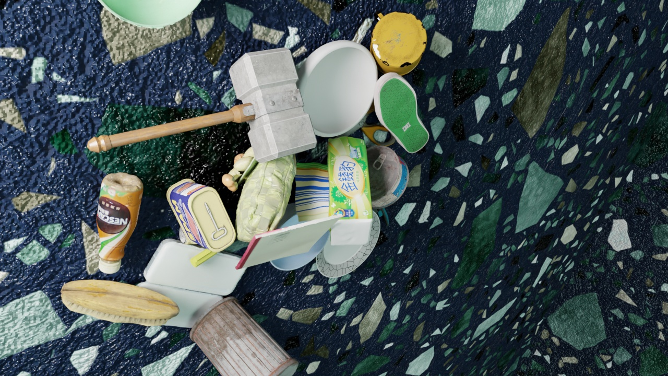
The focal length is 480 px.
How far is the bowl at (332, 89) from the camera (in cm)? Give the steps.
Opposite edges: (335, 40), (335, 137)
True span ≈ 17.5 cm
Span in the image = 137 - 40 = 97 px
Distance = focal length * true span / span in the image = 480 * 17.5 / 97 = 86.6 cm
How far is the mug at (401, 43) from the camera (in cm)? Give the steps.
Opposite edges: (400, 12), (400, 75)
True span ≈ 11.5 cm
Span in the image = 75 - 12 = 63 px
Distance = focal length * true span / span in the image = 480 * 11.5 / 63 = 87.6 cm
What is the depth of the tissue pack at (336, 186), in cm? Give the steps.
Opposite edges: (333, 138), (334, 245)
True span ≈ 20.9 cm
Span in the image = sqrt((334 - 333)^2 + (245 - 138)^2) = 107 px
Distance = focal length * true span / span in the image = 480 * 20.9 / 107 = 93.8 cm
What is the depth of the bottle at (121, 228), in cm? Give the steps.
Opposite edges: (124, 172), (108, 274)
True span ≈ 16.2 cm
Span in the image = sqrt((124 - 108)^2 + (274 - 172)^2) = 103 px
Distance = focal length * true span / span in the image = 480 * 16.2 / 103 = 75.5 cm
